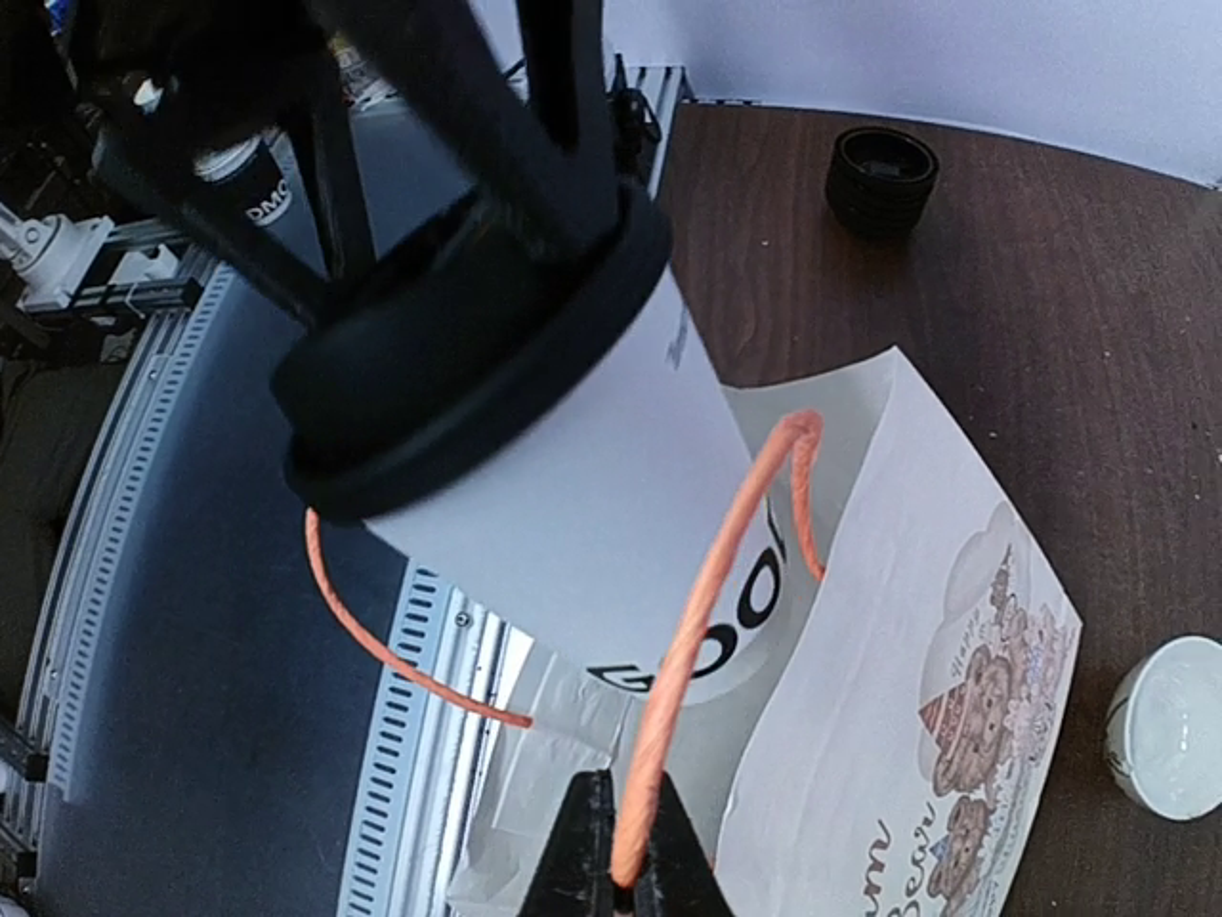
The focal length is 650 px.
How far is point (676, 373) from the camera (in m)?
0.113
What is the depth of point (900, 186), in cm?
44.8
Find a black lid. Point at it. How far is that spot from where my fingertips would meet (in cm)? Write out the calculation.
Where the fingertips would meet: at (631, 800), depth ~ 9.2 cm
Black lid: at (401, 396), depth ~ 8.9 cm
Forward = object depth - fingertip depth = 8.9 - 9.2 = -0.3 cm
Right of the fingertips ~ -3.3 cm
Down from the fingertips ~ -6.3 cm
Distance = sqrt(forward**2 + right**2 + down**2) = sqrt((-0.3)**2 + (-3.3)**2 + (-6.3)**2) = 7.1 cm
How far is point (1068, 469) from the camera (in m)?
0.409
